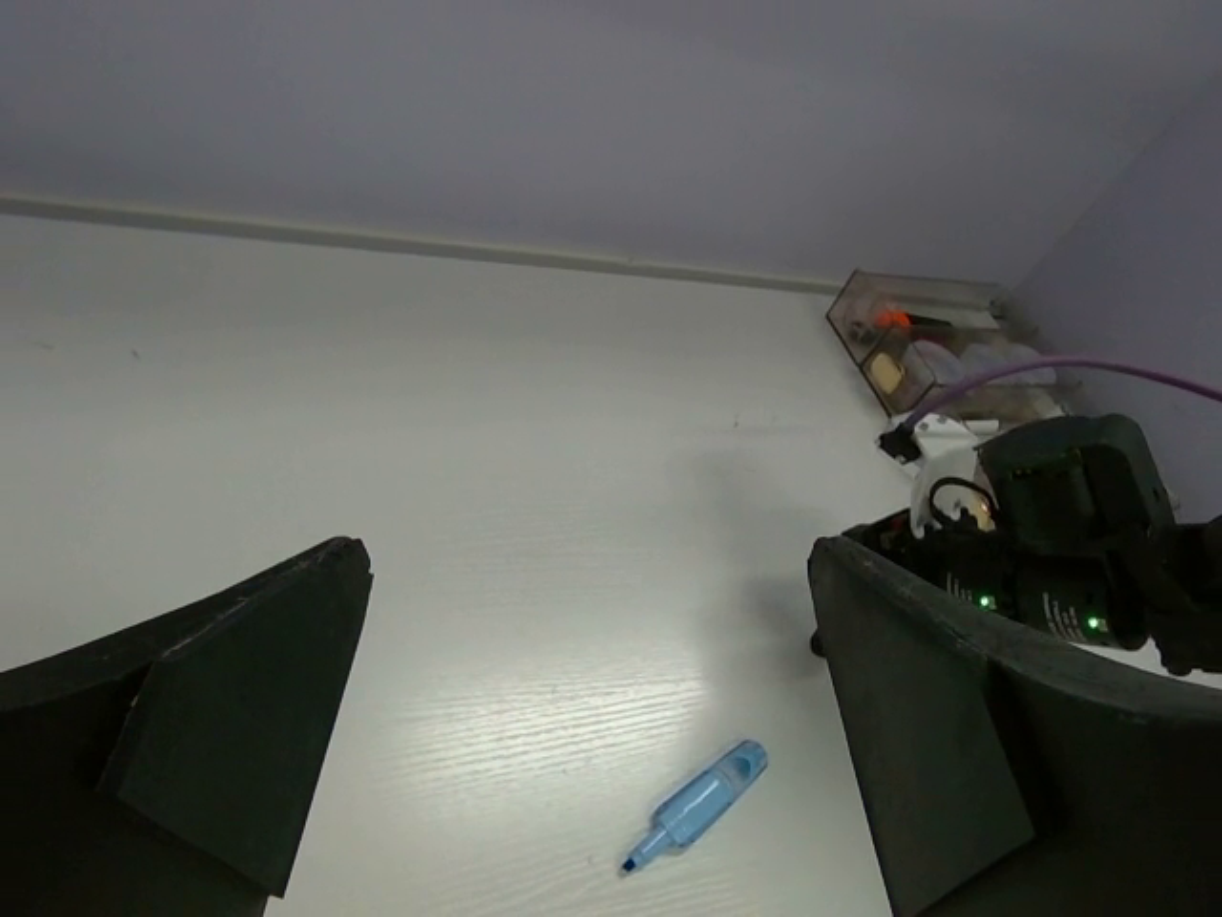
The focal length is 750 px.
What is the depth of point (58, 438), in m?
0.45
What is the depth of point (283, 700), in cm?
11.4
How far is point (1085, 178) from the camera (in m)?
0.84
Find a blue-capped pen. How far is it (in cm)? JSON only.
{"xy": [690, 812], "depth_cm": 42.6}
